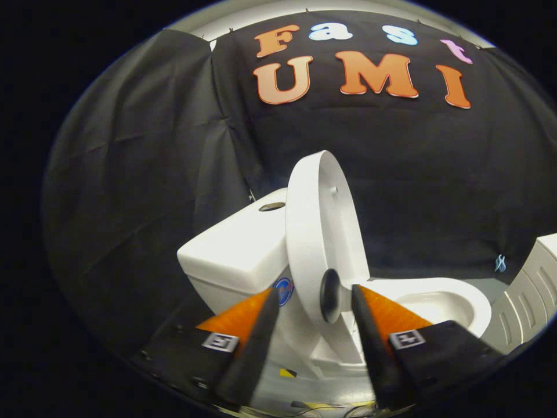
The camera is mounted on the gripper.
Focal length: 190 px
In terms of distance from the camera, by what margin does pixel column 364, row 234 exceed pixel column 401, row 119, in cm?
=> 34.0 centimeters
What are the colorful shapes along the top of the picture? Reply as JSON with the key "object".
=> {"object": "letters"}
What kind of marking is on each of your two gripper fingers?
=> Black-and-white square tags
From the camera, how far is pixel column 447, row 105, in cm?
=> 53.1 centimeters
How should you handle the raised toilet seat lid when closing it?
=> Lower it slowly and gently
What is the true 3D distance from pixel column 277, row 235 to pixel column 401, row 119, in cm?
=> 90.5 centimeters
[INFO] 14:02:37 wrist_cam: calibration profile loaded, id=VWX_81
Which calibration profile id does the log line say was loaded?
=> The loaded calibration profile id is VWX_81.
Need depth of the white tank near column 229, row 249 from the camera. Use cm.
=> 23.8 centimeters
